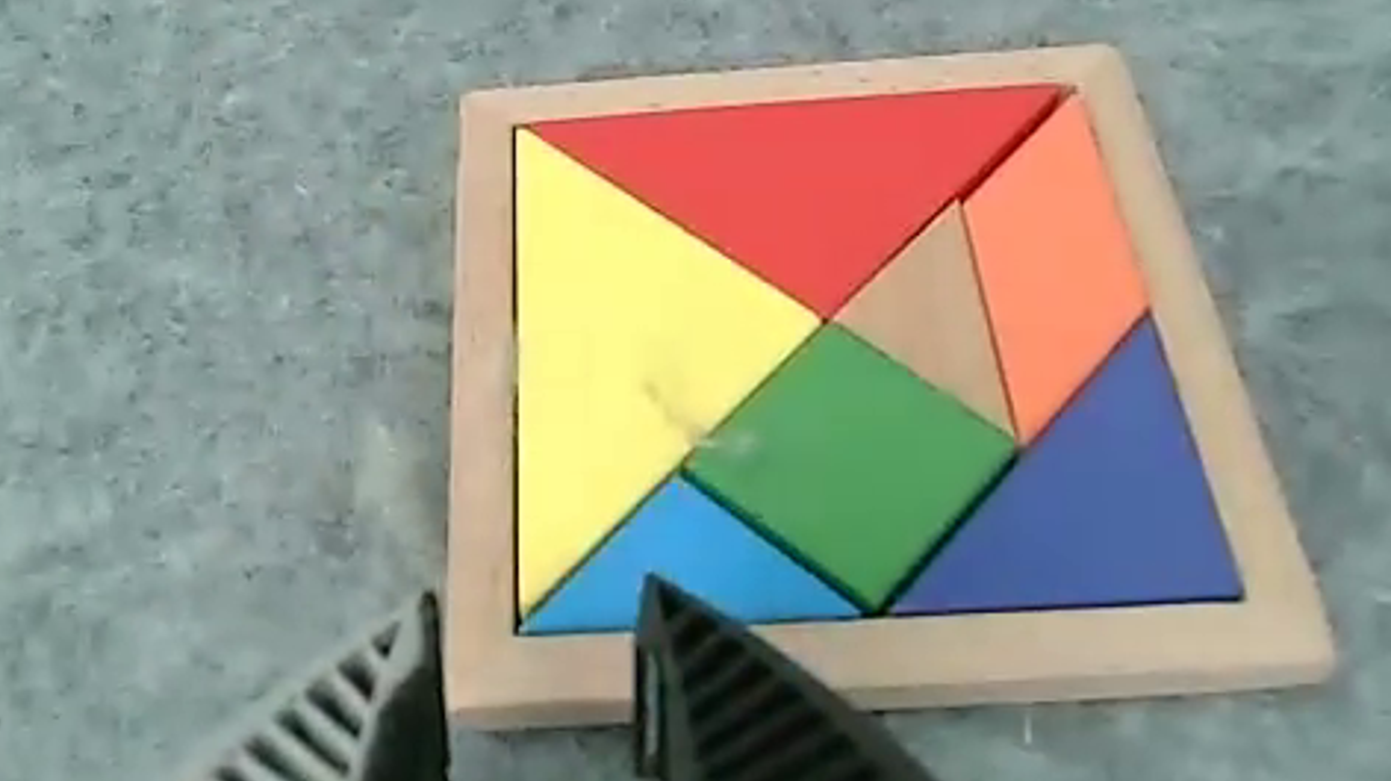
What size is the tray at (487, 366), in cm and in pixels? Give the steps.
True size ~ 12.1 cm
Edge pixels: (453, 411), (1233, 363)
Size in pixels = sqrt((1233 - 453)**2 + (411 - 363)**2) = 781 px
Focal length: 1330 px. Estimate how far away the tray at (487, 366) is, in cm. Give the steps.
Depth = focal length * true size / size in pixels = 1330 * 12.1 / 781 = 20.6 cm
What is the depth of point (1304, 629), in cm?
18.2
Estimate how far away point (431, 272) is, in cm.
23.6
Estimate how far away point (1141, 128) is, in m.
0.234
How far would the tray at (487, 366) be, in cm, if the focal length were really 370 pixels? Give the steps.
Depth = focal length * true size / size in pixels = 370 * 12.1 / 781 = 5.7 cm
